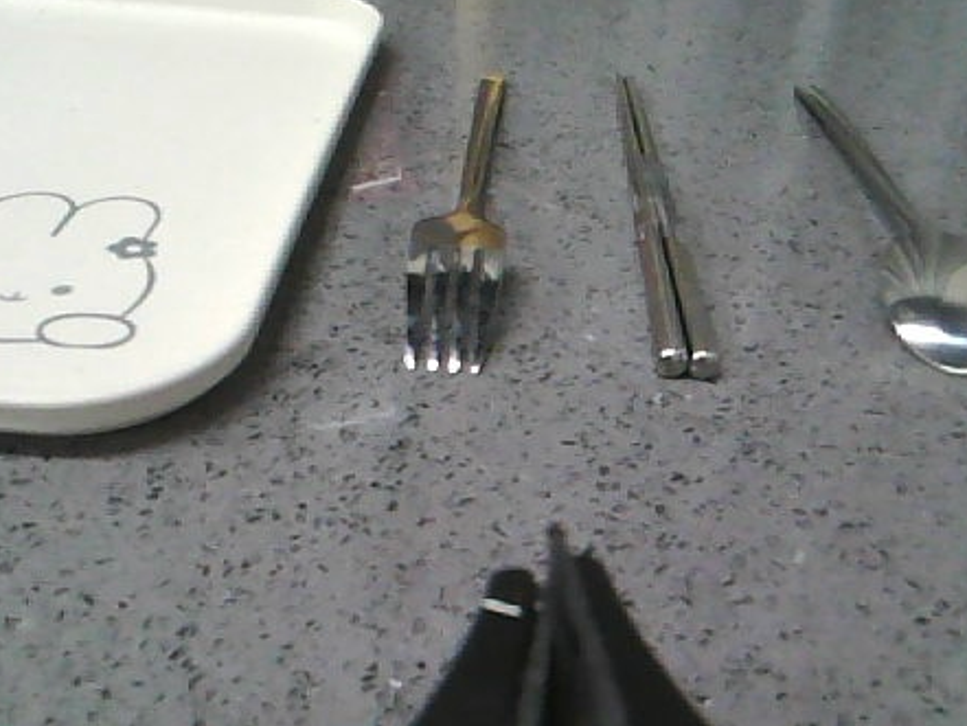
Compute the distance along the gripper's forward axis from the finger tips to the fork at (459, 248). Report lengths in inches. 5.9 inches
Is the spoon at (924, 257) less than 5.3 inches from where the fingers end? no
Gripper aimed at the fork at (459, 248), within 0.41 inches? no
